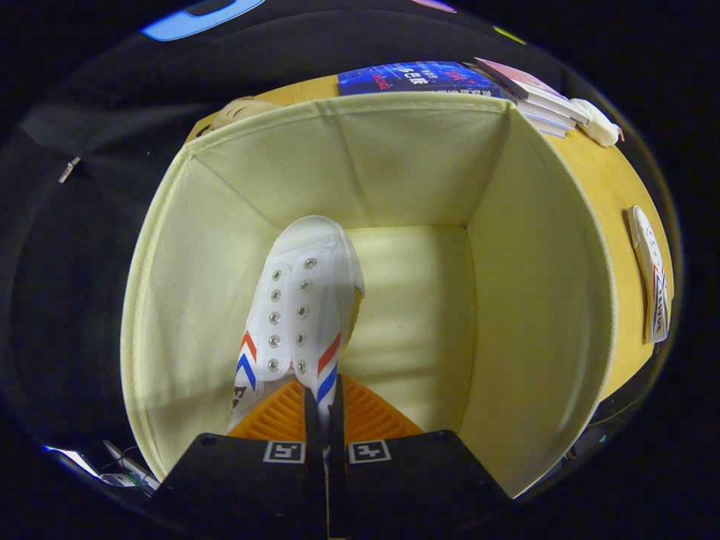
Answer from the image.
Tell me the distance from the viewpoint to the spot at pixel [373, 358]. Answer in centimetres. Around 23.1 cm.
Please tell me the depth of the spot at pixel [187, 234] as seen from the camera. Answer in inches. Roughly 5.4 in.
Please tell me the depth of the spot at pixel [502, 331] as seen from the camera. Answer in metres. Depth: 0.158 m.
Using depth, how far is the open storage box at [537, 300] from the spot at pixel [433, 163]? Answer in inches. 5.1 in or so.
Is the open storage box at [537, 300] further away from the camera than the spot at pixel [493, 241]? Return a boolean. false
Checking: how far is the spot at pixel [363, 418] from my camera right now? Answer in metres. Looks like 0.090 m.
